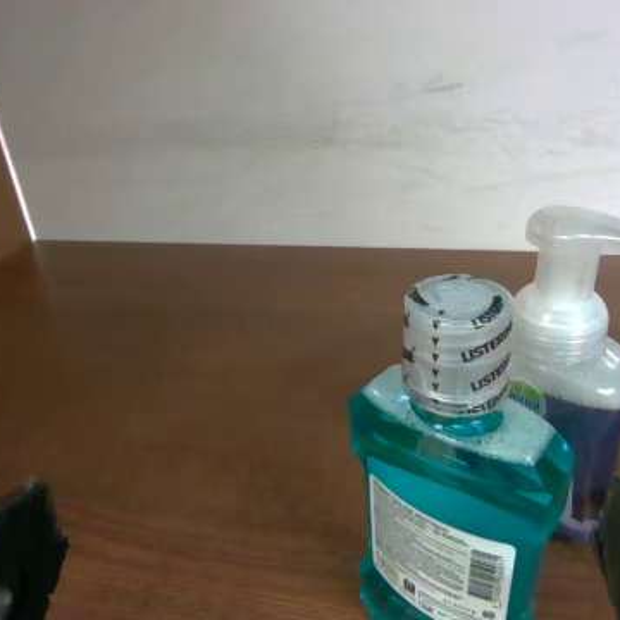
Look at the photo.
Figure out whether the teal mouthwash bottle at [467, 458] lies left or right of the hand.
right

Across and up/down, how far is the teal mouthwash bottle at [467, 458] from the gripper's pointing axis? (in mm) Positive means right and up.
[41, -41]

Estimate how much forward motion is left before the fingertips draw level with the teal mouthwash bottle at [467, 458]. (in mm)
60

